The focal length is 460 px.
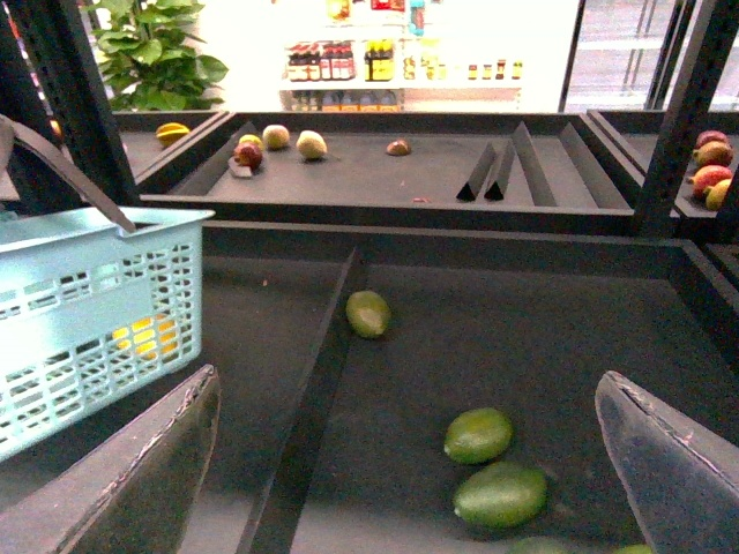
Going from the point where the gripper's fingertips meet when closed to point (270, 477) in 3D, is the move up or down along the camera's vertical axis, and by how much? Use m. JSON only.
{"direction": "down", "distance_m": 0.177}

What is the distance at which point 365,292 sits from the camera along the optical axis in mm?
726

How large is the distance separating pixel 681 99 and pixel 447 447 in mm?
635

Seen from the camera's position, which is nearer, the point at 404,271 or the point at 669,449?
the point at 669,449

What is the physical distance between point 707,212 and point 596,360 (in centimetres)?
43.6

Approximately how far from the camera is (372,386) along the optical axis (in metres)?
0.632

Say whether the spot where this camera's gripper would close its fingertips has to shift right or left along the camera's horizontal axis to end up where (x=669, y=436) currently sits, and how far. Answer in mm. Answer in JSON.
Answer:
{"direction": "right", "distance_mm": 44}

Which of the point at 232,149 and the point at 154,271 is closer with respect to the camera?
the point at 154,271

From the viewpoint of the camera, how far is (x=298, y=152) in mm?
1449

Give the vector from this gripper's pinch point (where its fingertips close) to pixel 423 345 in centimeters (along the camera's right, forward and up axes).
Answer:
(7.3, 59.5, -7.3)

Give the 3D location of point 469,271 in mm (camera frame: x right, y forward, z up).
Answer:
(186, 862, 20)

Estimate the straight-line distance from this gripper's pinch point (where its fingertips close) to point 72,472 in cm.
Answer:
6.2

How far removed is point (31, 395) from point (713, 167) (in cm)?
131.5

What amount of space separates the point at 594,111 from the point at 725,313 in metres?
0.981

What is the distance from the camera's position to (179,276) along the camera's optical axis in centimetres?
51.6

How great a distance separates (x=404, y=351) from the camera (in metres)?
0.687

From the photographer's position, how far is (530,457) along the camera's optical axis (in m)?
0.529

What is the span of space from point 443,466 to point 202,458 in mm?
484

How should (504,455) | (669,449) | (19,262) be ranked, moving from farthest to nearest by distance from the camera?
1. (504,455)
2. (19,262)
3. (669,449)

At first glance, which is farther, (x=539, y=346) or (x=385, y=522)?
(x=539, y=346)

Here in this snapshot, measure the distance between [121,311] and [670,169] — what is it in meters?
0.836

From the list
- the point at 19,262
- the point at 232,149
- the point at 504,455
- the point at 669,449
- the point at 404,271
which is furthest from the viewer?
the point at 232,149

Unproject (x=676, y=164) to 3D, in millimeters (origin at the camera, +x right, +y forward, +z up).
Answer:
(505, 751, 195)

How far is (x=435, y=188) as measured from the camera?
1.187 meters

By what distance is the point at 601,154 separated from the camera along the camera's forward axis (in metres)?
1.199

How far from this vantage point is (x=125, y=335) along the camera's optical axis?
0.486m

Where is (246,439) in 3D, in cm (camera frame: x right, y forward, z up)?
(-15.1, 56.1, -19.2)
